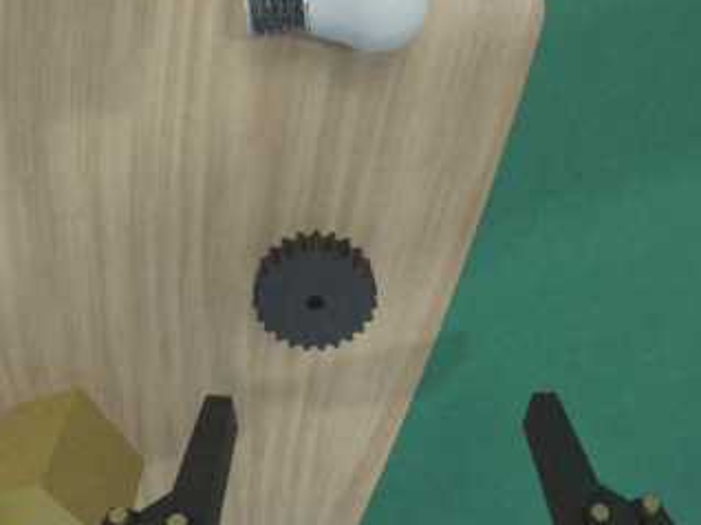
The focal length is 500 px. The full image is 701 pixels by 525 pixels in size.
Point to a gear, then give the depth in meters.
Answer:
(314, 276), 0.145 meters

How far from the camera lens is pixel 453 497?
0.753 feet

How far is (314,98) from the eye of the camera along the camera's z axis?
0.425 feet

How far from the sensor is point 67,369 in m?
0.170

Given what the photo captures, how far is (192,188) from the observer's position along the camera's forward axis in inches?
5.50

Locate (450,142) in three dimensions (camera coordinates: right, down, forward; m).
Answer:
(0.028, -0.034, 0.138)

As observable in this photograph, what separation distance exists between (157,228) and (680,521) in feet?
1.321

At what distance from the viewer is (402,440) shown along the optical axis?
202 mm

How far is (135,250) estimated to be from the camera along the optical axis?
0.148 m

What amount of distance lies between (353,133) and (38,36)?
9.5 centimetres

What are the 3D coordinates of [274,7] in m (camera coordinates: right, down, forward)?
(-0.017, -0.057, 0.102)

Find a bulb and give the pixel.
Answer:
(344, 3)

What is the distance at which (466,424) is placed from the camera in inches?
7.89

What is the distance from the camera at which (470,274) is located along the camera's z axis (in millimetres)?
162

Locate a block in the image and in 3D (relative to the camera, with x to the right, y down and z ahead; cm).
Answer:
(54,475), at (-10.3, 7.2, 14.1)
